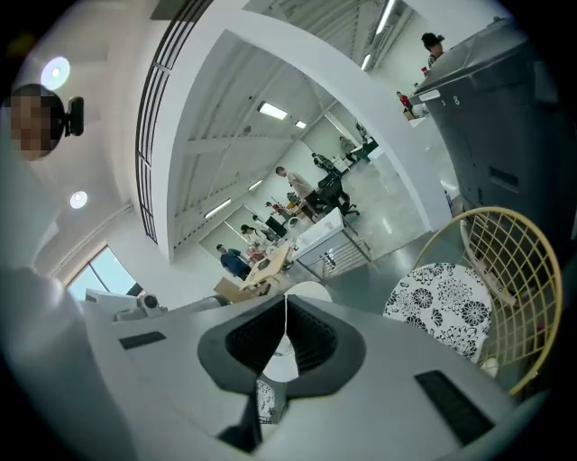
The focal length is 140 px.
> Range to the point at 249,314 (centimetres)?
7.3 cm
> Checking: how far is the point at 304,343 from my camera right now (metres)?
0.079 m
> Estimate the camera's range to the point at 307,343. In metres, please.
0.076 m
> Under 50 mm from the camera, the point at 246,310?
nope
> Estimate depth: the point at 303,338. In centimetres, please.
8.1 cm
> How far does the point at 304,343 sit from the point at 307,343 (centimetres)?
0.5 cm
